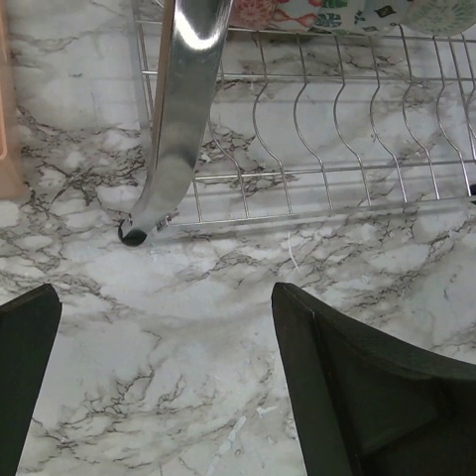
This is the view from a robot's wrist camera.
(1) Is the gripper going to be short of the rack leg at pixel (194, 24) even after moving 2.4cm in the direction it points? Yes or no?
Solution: Yes.
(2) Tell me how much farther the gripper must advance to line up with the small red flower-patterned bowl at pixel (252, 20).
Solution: 220mm along the approach axis.
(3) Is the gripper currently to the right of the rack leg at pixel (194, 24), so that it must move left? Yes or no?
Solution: No.
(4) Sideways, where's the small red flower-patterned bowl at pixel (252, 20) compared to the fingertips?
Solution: 58mm to the right, roughly.
